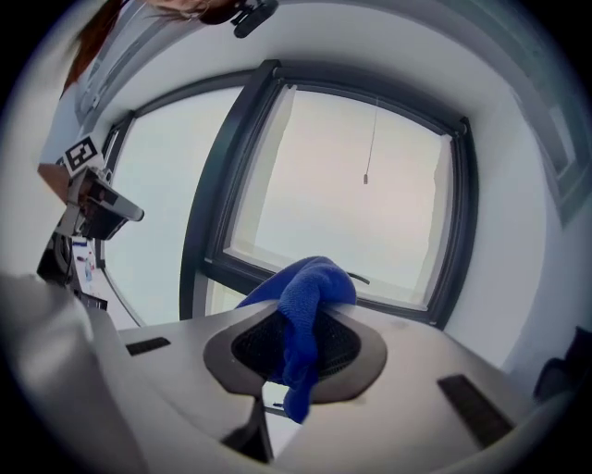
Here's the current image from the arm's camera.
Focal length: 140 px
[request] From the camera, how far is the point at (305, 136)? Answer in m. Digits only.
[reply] 0.459
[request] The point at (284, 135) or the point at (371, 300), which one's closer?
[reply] point at (371, 300)
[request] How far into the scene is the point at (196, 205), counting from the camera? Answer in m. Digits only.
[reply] 0.389
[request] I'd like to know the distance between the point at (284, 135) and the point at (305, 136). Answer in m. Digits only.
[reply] 0.082
